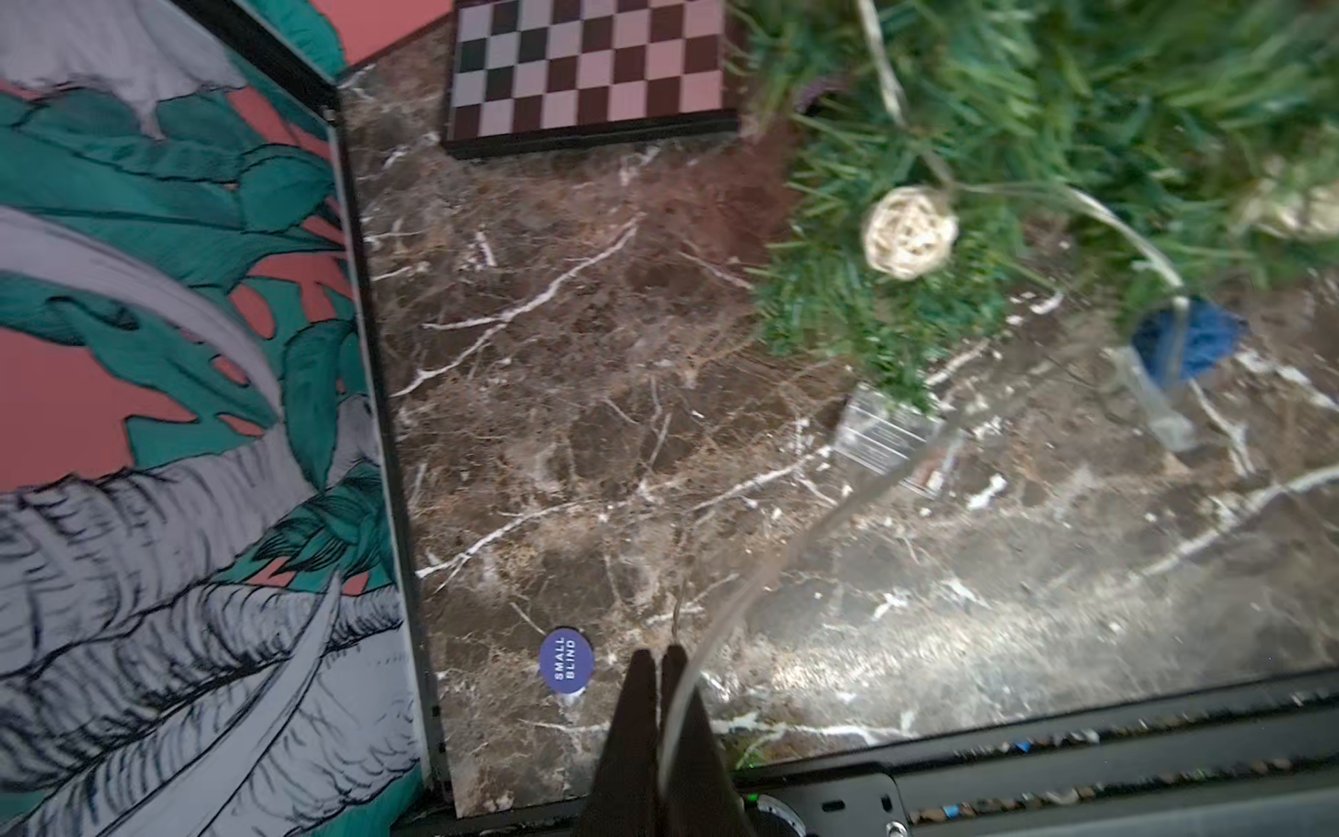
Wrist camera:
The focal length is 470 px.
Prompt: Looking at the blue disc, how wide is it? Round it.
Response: around 2 in

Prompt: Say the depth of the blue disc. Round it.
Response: around 15 in

